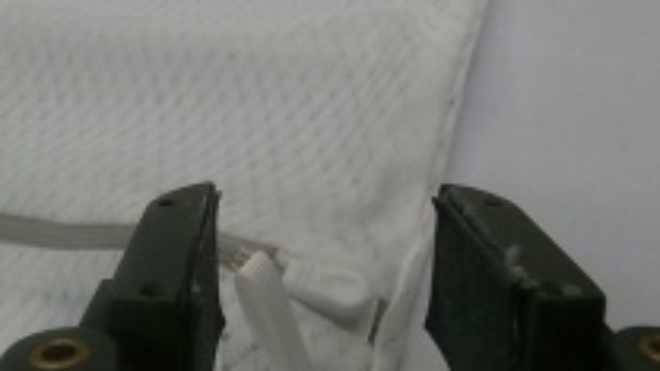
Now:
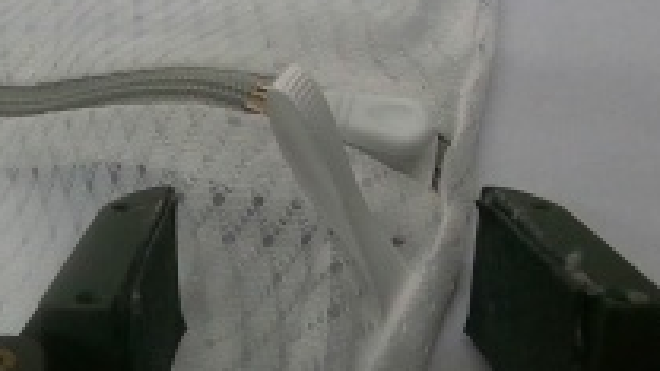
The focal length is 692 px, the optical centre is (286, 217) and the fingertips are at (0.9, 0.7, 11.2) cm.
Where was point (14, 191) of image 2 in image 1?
[46, 309]
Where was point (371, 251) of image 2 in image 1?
out of view
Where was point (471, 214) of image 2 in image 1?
[399, 363]
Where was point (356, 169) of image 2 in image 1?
[305, 328]
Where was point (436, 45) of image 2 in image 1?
[387, 225]
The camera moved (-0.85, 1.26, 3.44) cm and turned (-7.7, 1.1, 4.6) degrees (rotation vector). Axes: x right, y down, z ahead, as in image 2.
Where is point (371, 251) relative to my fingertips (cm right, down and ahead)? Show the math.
In image 1: out of view, so can't triangulate
Depth by eye ≈ 9.8 cm
Right of the camera = (x - centre x) × depth / focal length = (371 - 286) × 9.8 / 692 = 1.2 cm
Down from the camera = (y - centre y) × depth / focal length = (251 - 217) × 9.8 / 692 = 0.5 cm
From the fingertips = (right, down, depth) - fingertips = (1.2, 0.5, 9.8) - (0.9, 0.7, 11.2) = (0.3, -0.2, -1.4) cm
Would the fingertips close on that exact spot? yes
